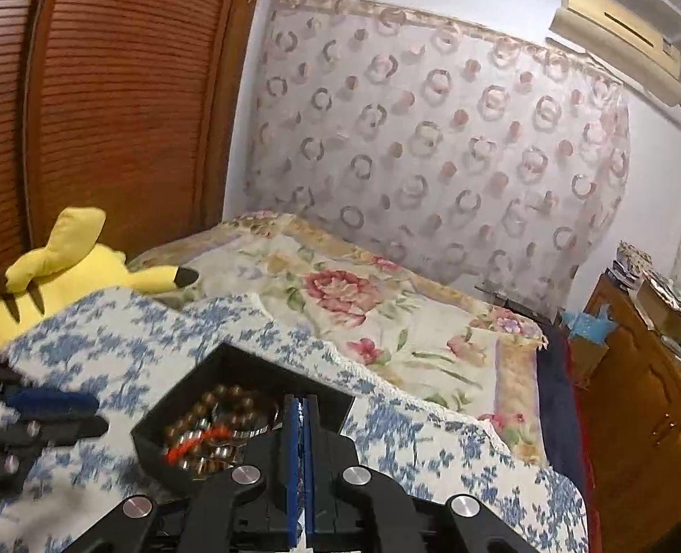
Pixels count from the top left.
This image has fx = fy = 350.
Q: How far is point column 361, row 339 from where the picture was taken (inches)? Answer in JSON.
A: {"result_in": 36.6}
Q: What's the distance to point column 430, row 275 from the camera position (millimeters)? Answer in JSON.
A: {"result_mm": 2107}
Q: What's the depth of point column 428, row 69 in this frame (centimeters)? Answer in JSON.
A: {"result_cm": 167.2}
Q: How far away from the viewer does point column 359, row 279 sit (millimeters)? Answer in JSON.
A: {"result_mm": 1248}
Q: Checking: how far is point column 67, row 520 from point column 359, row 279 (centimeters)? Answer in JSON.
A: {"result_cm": 114.6}
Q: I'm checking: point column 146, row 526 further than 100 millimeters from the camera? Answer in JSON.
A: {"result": false}
